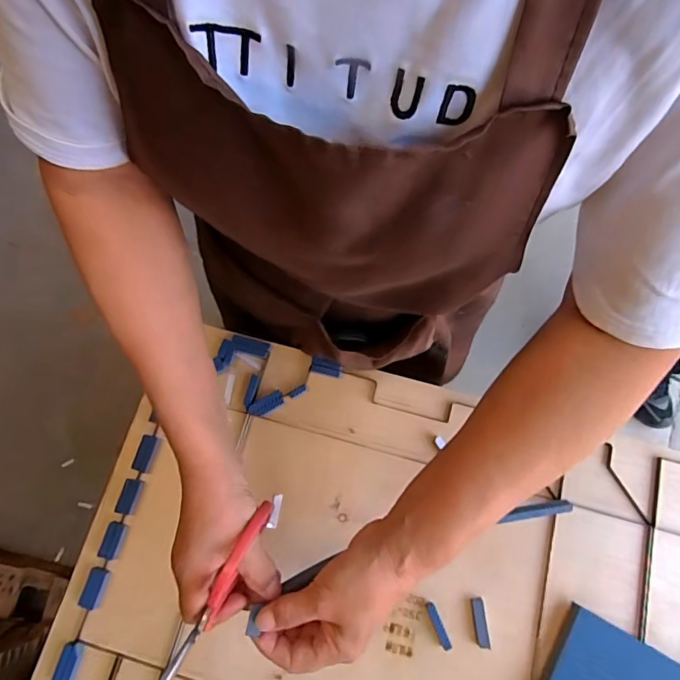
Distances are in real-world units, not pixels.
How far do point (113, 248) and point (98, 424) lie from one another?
1163 mm

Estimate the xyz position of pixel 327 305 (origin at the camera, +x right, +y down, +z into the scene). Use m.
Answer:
(-0.012, -0.033, 0.448)

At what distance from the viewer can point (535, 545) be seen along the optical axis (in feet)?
1.642

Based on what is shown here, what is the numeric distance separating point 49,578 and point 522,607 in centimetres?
115.8

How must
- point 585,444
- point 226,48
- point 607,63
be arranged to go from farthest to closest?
1. point 585,444
2. point 226,48
3. point 607,63

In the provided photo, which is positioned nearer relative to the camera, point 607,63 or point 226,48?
point 607,63

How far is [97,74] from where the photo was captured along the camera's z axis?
0.255 metres

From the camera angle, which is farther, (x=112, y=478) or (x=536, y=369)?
(x=112, y=478)

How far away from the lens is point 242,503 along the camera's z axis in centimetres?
35.5

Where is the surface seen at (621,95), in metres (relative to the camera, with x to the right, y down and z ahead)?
(0.114, -0.099, 0.192)

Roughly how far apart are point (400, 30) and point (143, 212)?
0.784 feet

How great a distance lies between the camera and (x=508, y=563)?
495mm

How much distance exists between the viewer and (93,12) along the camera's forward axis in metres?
0.213

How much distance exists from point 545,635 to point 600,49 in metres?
0.514

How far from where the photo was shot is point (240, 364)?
1.840 ft

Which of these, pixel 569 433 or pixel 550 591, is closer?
pixel 569 433

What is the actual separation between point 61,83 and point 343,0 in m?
0.173

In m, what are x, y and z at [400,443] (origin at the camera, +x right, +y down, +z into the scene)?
(0.067, 0.116, 0.531)

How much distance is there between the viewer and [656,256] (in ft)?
0.837

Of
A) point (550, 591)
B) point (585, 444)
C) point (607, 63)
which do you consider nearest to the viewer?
point (607, 63)

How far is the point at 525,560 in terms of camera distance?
0.497 meters

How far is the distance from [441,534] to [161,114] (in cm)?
30.8

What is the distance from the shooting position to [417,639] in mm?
478
